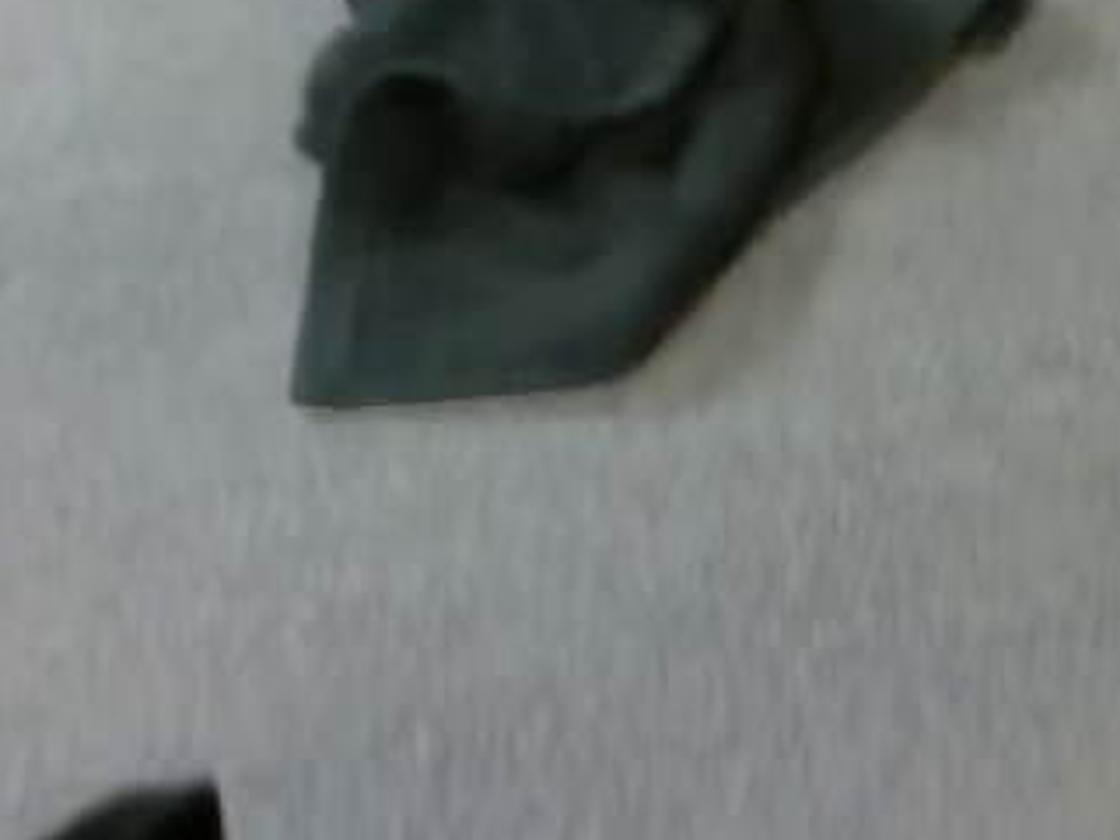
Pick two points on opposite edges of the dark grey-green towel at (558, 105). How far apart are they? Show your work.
Actual span ≈ 16.2 cm
Edges: (306, 102), (901, 111)
Span in pixels = sqrt((901 - 306)^2 + (111 - 102)^2) = 595 px
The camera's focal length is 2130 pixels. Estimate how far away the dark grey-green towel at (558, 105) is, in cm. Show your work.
Depth = focal length * actual span / span in pixels = 2130 * 16.2 / 595 = 58.0 cm
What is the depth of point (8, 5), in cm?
67.6
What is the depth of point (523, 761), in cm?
48.4
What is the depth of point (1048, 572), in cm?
49.4
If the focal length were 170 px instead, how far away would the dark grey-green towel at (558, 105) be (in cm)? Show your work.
Depth = focal length * actual span / span in pixels = 170 * 16.2 / 595 = 4.6 cm
